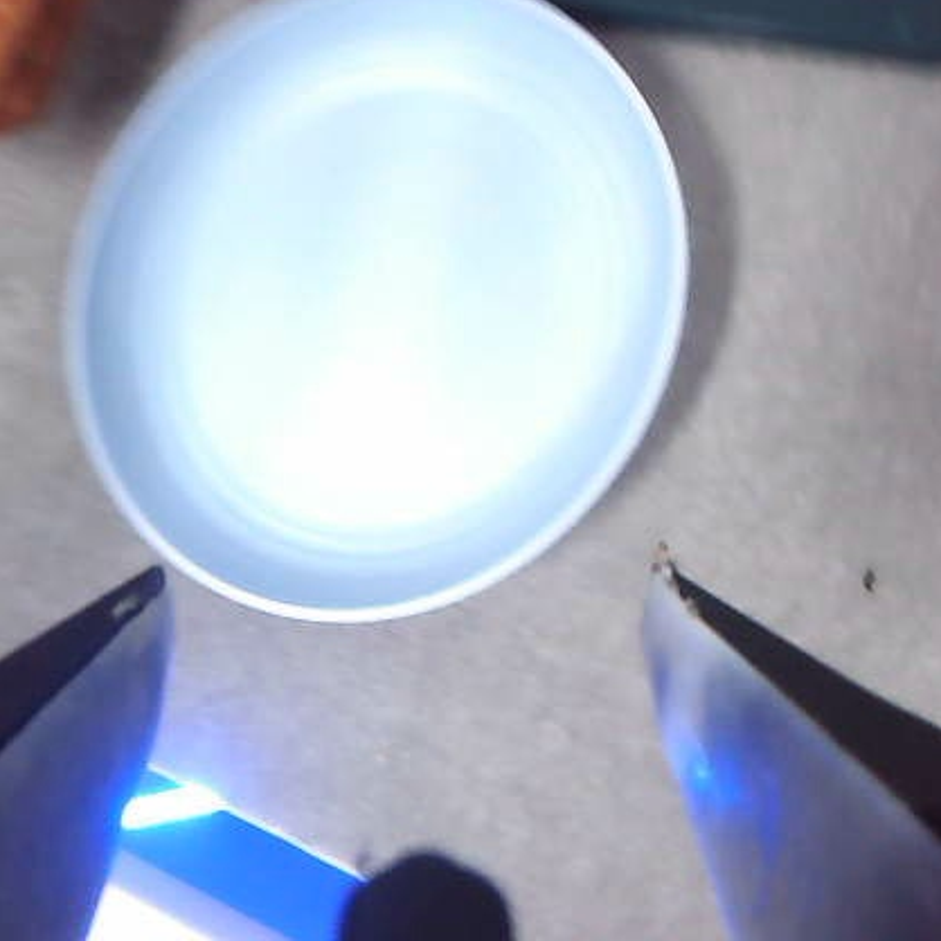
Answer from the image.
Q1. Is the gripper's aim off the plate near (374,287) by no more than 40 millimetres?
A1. Yes

